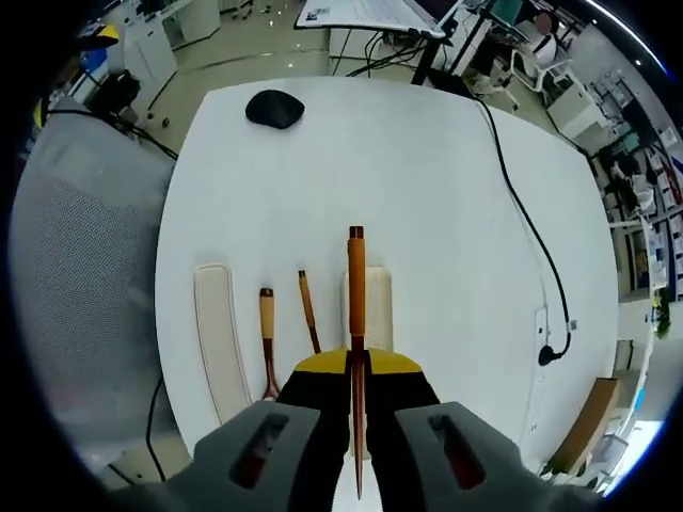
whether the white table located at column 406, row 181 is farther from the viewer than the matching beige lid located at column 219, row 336 Yes
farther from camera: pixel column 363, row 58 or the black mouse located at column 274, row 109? Pixel column 363, row 58
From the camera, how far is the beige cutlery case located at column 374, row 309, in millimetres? 244 millimetres
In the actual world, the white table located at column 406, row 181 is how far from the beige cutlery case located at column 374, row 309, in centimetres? 17.5 centimetres
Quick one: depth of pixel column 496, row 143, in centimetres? 34.2 centimetres
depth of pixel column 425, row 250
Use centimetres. 27.5 centimetres
